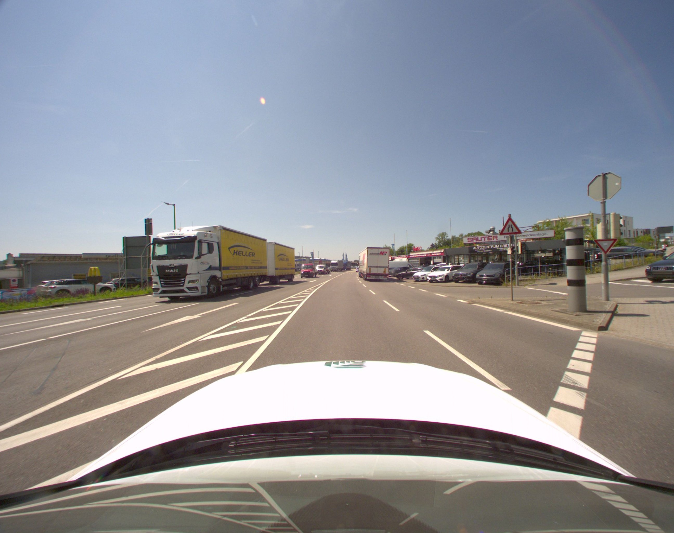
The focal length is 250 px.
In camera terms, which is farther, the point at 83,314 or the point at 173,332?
the point at 83,314

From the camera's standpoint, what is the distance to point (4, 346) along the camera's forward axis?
5.74m

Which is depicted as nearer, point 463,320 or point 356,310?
point 463,320

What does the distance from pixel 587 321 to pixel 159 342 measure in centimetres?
1034

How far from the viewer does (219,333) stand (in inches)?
245

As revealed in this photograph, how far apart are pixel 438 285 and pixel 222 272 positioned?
1698 cm

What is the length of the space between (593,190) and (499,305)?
205 inches

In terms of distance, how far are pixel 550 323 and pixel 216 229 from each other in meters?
15.5

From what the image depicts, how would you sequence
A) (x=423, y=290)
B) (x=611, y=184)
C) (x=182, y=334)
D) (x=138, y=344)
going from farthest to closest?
1. (x=423, y=290)
2. (x=611, y=184)
3. (x=182, y=334)
4. (x=138, y=344)

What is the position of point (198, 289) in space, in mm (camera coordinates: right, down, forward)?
(-7102, 1183, 12497)

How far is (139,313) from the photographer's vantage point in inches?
378

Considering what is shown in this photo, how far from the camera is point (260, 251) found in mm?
20304

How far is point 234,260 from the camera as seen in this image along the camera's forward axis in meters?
15.9

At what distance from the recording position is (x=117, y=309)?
1165 centimetres

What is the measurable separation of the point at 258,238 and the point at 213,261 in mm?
6467

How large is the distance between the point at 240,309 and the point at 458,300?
9.61 m

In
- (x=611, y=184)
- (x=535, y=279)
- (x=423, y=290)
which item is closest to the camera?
(x=611, y=184)

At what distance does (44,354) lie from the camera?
4.99 meters

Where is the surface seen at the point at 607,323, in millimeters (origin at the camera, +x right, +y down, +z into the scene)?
(6494, 1419, 6168)

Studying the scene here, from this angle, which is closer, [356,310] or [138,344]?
[138,344]

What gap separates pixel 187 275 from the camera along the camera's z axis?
1240 cm

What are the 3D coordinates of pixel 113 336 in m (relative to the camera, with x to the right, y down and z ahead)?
(-5.63, 1.74, 6.22)

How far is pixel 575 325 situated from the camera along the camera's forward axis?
6.44m
